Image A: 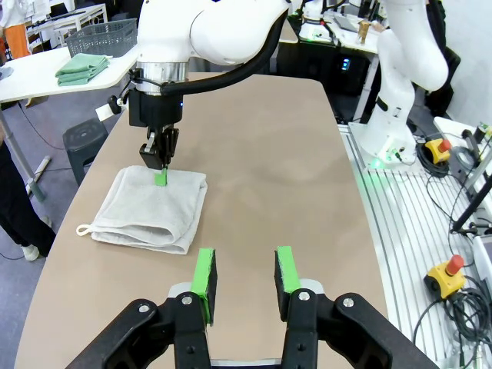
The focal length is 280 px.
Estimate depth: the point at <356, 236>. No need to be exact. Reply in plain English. The camera sees the point at <356, 236> at a depth of 48 cm.
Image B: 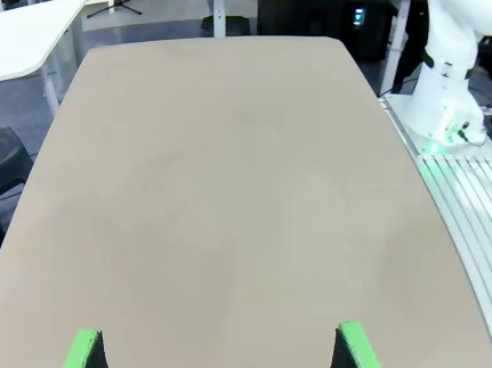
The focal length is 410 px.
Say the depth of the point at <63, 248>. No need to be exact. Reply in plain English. In this image, the depth of the point at <63, 248> is roughly 48 cm.
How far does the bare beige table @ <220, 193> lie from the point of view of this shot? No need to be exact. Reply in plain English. Relative to the camera, the bare beige table @ <220, 193> sits at a depth of 56 cm.
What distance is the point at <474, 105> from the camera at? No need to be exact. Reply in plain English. Seen from the camera, the point at <474, 105> lies at a depth of 85 cm.
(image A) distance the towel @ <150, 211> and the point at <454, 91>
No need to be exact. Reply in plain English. Taking depth into account, the towel @ <150, 211> and the point at <454, 91> are 360 cm apart.
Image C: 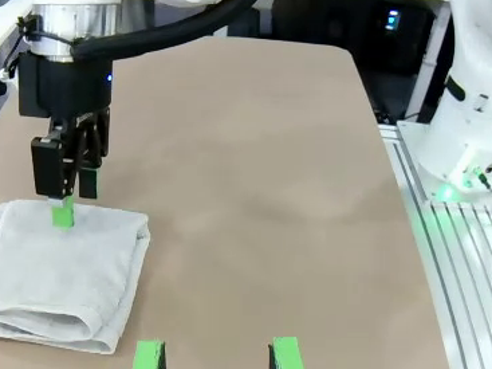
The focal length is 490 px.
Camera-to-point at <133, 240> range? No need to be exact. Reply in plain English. The distance from the camera to the point at <133, 240> is 52 cm.
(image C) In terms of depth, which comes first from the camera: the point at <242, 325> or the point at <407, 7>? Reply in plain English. Of the two, the point at <242, 325> and the point at <407, 7>, the one nearest the camera is the point at <242, 325>.
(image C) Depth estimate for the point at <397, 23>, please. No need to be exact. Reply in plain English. From where the picture was taken, the point at <397, 23> is about 263 cm away.
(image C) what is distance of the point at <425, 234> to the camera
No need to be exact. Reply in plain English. The point at <425, 234> has a depth from the camera of 78 cm.
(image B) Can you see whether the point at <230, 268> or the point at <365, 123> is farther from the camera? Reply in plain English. Of the point at <230, 268> and the point at <365, 123>, the more distant from the viewpoint is the point at <365, 123>.
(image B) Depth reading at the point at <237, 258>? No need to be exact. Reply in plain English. The range from the camera to the point at <237, 258> is 48 cm.
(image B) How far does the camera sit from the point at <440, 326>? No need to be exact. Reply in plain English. By my estimate, the point at <440, 326> is 42 cm from the camera.
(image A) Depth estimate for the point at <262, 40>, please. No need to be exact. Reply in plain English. The point at <262, 40> is at a depth of 34 cm.
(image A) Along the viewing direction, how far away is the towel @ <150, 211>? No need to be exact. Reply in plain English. The estimated depth of the towel @ <150, 211> from the camera is 50 cm.
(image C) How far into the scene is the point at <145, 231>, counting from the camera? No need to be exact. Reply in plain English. Seen from the camera, the point at <145, 231> lies at a depth of 54 cm.
